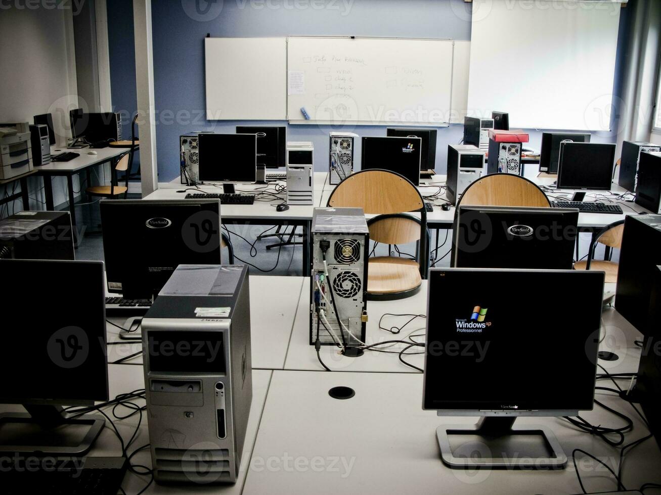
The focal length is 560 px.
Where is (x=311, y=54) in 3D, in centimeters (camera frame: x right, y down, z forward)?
(-23, -234, 681)

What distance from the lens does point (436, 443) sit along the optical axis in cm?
136

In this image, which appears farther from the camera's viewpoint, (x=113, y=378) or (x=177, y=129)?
(x=177, y=129)

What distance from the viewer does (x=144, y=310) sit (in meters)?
2.10

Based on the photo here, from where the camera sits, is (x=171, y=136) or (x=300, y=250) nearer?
(x=300, y=250)

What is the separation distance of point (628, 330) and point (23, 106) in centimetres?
595

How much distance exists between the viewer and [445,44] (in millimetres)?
6828

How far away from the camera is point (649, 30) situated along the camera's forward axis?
21.4ft

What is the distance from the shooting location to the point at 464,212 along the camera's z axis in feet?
6.45

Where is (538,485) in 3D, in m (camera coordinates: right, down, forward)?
(0.45, 0.52, 1.23)

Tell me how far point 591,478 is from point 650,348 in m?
0.34

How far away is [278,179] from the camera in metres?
4.88

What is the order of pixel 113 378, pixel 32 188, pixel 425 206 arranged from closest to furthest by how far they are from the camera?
pixel 113 378, pixel 425 206, pixel 32 188

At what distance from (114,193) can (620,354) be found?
16.0 feet

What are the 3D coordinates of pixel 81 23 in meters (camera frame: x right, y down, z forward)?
(-2.99, -2.70, 6.77)

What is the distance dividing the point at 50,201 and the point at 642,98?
260 inches

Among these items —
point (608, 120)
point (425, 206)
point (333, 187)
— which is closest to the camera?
point (425, 206)

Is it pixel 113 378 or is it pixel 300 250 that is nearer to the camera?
pixel 113 378

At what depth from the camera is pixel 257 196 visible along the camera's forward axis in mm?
4180

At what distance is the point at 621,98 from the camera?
702 centimetres

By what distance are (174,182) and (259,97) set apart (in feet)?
8.71

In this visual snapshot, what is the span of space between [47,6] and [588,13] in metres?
6.20

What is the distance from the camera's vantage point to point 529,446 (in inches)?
53.4
